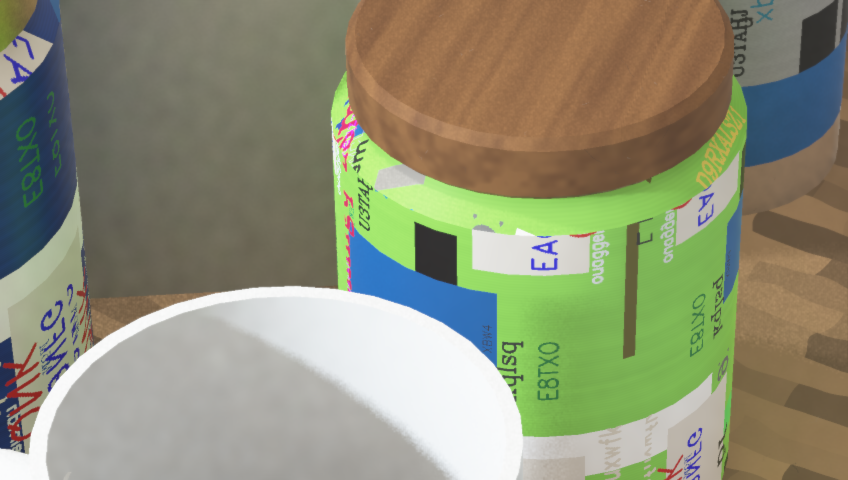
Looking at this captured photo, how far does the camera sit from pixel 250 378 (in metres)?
0.606

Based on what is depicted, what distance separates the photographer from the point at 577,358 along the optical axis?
0.644m

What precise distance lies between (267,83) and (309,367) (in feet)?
0.461

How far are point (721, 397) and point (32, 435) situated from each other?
17.9 cm

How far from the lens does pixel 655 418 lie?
2.173ft

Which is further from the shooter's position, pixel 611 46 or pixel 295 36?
pixel 295 36

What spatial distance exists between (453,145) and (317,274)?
5.97 inches

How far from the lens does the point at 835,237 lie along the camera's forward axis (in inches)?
30.74

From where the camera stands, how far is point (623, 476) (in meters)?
0.667

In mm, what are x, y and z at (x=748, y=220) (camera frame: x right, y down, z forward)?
(81, -5, 787)

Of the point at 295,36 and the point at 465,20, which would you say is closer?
the point at 465,20

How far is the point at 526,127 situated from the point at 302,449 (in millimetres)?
77

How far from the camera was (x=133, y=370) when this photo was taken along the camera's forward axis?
0.591m

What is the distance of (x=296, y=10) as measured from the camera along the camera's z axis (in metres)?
0.720

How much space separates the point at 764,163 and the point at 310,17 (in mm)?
129

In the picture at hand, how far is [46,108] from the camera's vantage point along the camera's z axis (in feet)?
2.097

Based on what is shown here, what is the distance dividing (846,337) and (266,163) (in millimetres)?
143

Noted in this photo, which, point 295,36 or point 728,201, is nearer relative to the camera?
point 728,201

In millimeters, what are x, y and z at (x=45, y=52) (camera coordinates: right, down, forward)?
(-76, -38, 635)

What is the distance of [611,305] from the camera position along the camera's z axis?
25.10 inches

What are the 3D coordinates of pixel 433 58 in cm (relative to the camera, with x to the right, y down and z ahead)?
(0.2, -3.7, 63.8)
